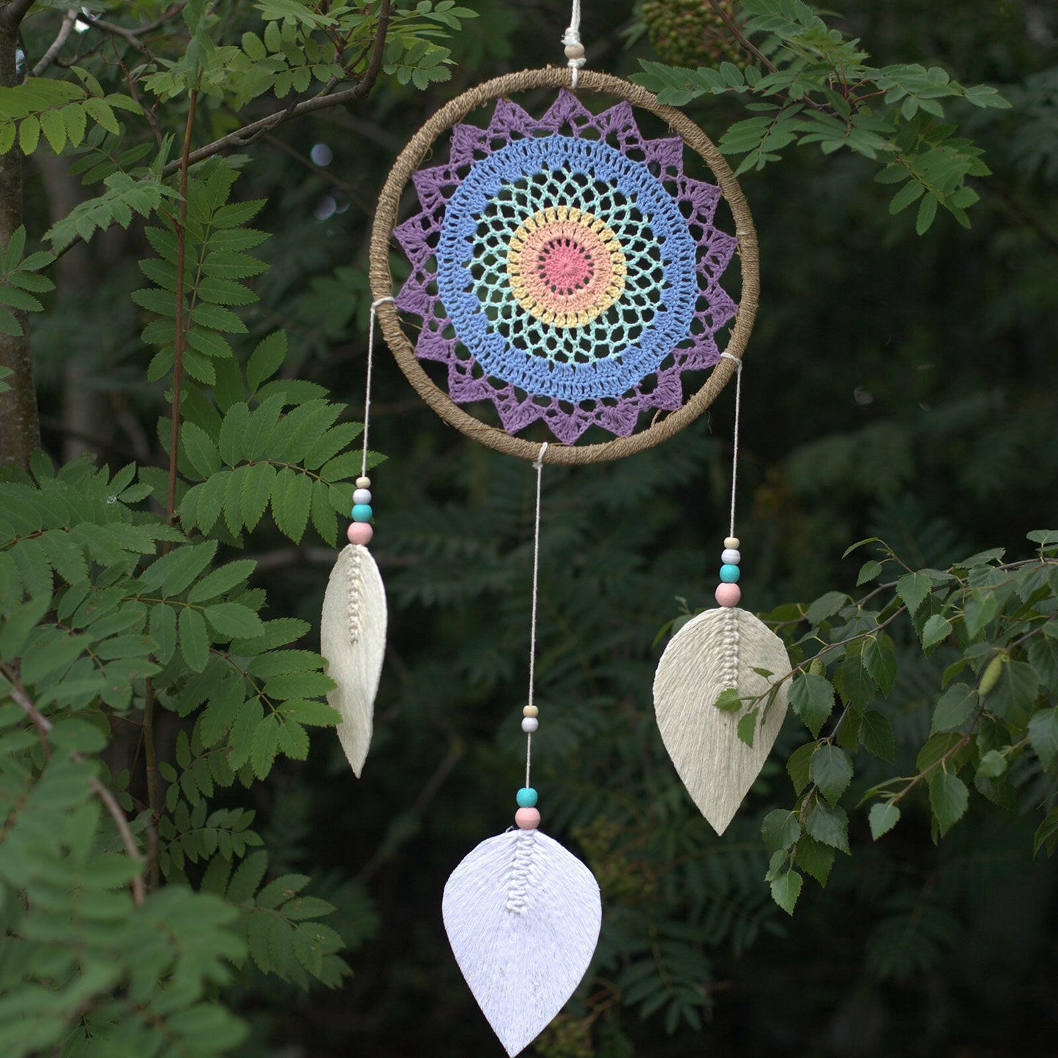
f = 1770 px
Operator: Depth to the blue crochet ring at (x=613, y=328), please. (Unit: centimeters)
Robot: 114.3
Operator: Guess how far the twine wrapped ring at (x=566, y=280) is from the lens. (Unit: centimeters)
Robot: 113.3
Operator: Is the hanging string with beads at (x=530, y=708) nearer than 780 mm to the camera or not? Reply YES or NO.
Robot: NO.
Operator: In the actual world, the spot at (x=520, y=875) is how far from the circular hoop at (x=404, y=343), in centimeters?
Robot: 34.2
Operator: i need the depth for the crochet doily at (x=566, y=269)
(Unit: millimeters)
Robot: 1135
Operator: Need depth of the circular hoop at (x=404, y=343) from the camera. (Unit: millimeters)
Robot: 1121
